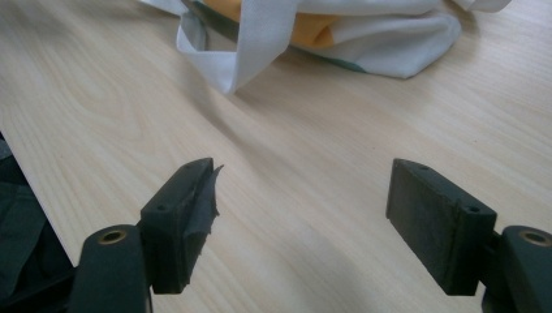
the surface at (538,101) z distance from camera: 19.0 cm
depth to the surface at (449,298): 12.5 cm
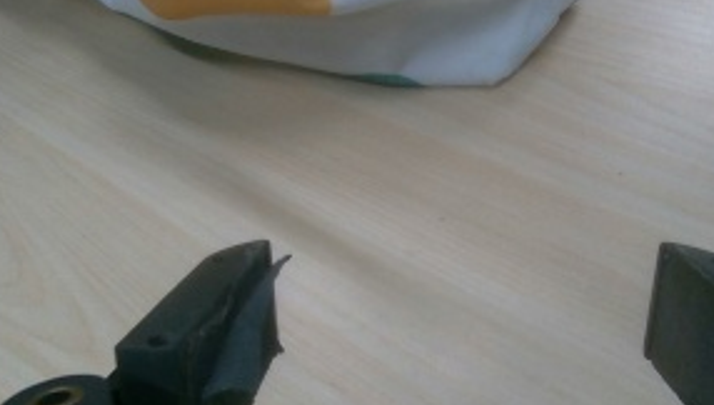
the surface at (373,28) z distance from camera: 20.2 cm
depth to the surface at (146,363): 6.7 cm
